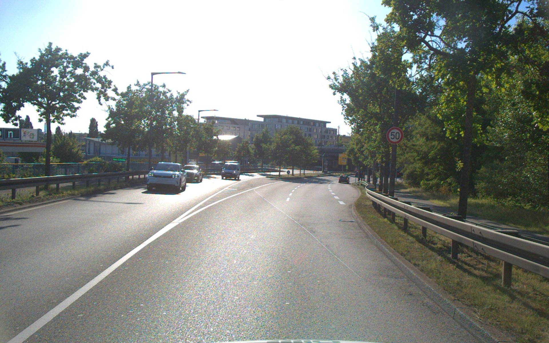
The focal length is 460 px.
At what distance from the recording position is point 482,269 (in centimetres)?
707

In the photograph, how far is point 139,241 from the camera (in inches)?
363

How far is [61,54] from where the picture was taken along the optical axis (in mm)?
20481

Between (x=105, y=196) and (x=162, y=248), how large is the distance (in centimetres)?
1303

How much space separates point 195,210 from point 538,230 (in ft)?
34.8

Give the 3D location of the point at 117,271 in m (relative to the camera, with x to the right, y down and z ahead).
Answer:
(-2.32, 1.41, 6.62)

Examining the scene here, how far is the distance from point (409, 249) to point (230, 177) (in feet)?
158

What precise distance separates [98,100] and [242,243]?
1522cm

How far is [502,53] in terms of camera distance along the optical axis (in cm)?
813

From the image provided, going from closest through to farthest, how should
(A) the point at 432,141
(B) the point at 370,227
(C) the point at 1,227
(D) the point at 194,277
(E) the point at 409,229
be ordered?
(D) the point at 194,277, (C) the point at 1,227, (E) the point at 409,229, (B) the point at 370,227, (A) the point at 432,141

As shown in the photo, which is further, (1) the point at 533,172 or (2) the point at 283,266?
(1) the point at 533,172

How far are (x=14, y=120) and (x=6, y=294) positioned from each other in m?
14.6

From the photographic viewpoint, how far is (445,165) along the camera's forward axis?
38969mm

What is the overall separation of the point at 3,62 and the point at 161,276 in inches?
613

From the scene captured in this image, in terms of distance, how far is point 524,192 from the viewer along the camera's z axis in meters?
21.4

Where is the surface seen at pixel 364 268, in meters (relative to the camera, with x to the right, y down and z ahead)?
(1.42, 1.58, 7.68)

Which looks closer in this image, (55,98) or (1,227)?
(1,227)

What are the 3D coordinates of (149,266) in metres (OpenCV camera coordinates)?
(-1.97, 1.42, 6.99)

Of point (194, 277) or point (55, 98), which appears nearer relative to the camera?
point (194, 277)

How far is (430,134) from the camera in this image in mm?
36081

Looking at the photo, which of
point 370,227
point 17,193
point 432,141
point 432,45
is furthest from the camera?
point 432,141

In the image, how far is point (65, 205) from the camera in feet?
51.5

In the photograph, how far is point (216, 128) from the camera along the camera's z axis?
71.8m
